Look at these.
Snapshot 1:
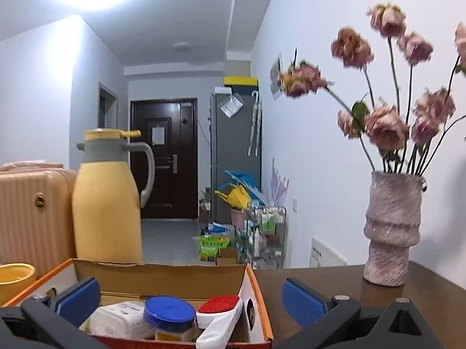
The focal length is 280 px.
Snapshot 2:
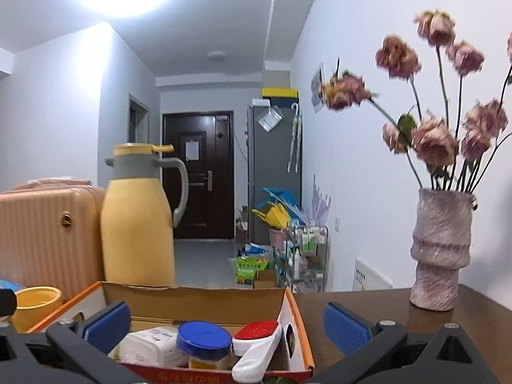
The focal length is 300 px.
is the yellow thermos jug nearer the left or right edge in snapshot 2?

left

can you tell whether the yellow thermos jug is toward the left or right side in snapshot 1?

left

